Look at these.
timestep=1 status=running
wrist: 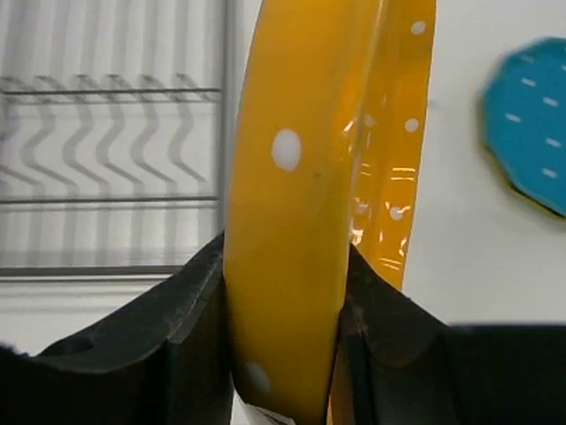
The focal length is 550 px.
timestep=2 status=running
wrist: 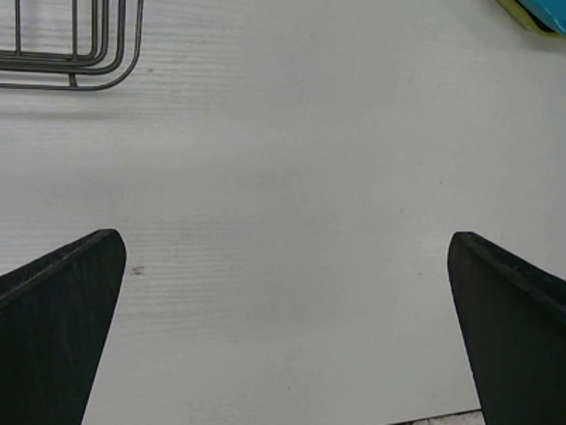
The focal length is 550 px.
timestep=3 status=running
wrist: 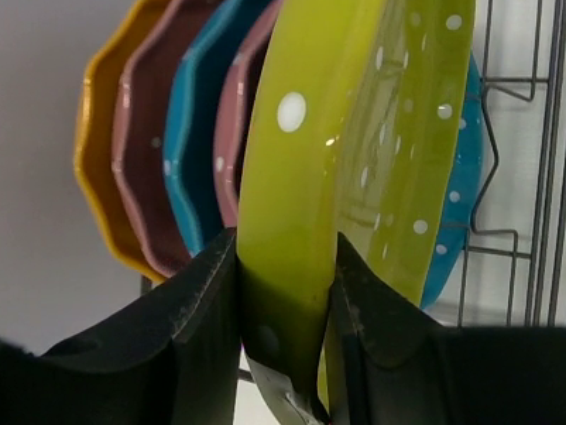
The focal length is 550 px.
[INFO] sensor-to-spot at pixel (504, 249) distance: 36.3 cm
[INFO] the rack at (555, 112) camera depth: 34.5 cm
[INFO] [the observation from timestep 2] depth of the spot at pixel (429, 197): 42.3 cm
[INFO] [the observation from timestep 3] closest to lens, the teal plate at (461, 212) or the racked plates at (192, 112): the racked plates
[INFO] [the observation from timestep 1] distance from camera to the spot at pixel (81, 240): 52.6 cm
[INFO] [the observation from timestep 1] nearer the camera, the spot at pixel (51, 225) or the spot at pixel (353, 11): the spot at pixel (353, 11)
